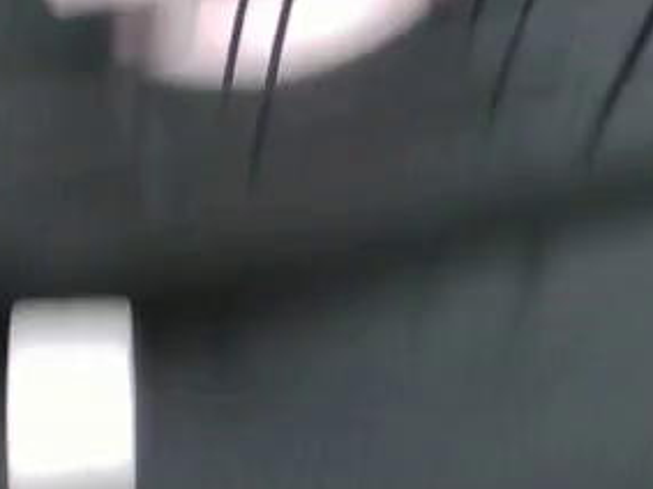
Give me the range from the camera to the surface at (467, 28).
23.1 inches
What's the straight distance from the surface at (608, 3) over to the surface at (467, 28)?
2.7 inches
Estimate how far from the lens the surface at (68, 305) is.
18.5 inches
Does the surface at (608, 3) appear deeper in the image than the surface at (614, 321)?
yes
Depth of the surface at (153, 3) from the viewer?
19.8 inches
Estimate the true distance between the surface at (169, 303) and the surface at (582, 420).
5.9 inches
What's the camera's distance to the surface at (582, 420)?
19.0 inches
